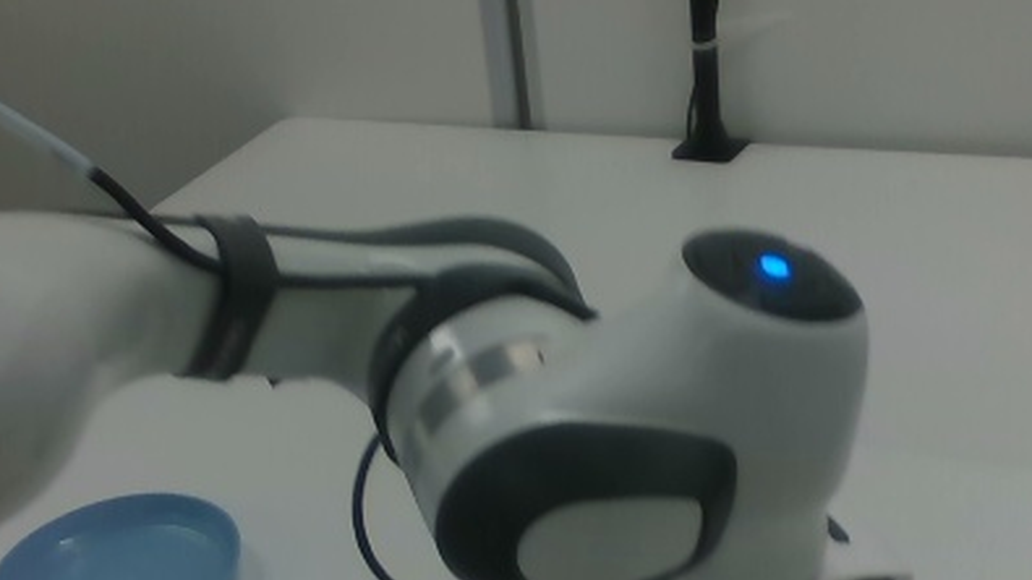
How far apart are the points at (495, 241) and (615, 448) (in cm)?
12.4
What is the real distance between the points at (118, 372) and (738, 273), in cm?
22.8
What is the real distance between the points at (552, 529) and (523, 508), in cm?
1.4
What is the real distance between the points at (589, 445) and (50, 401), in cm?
18.4
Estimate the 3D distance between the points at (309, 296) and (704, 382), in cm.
16.1
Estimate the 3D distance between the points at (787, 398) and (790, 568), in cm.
8.8
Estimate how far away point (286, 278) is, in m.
0.611
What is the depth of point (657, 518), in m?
0.569
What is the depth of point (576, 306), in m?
0.625
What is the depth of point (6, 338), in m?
0.475
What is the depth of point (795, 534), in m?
0.622
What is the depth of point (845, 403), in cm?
58.7
